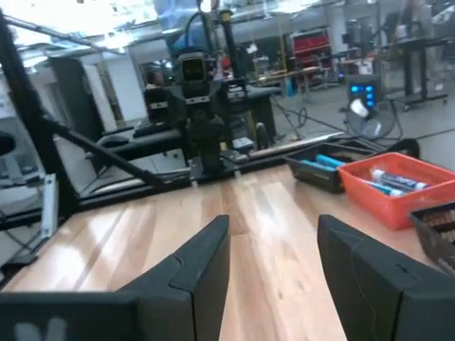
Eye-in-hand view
The distance from the fingertips to the orange basket located at (391, 208) is 14 inches.
